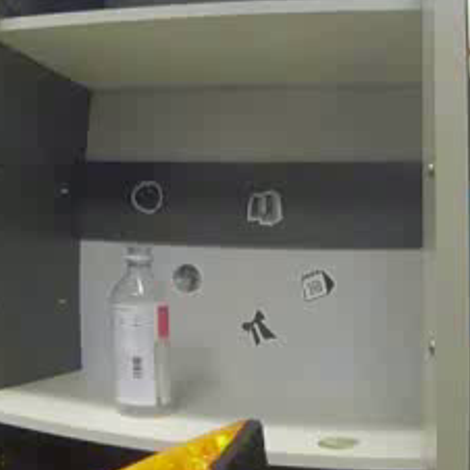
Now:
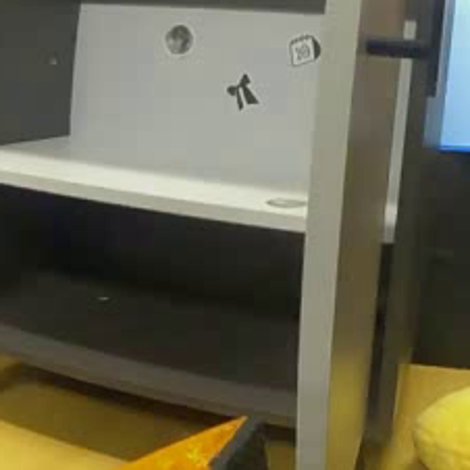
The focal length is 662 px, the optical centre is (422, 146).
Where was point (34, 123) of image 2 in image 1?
[48, 363]
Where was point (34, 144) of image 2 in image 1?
[52, 383]
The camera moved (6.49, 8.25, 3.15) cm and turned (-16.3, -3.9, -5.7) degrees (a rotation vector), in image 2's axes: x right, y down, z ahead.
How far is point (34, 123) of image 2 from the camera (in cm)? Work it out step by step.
In image 1: (48, 363)
Lens distortion: too large to triangulate
Estimated depth ≈ 78.1 cm
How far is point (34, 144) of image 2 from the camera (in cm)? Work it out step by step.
In image 1: (52, 383)
Lens distortion: too large to triangulate
Estimated depth ≈ 75.5 cm
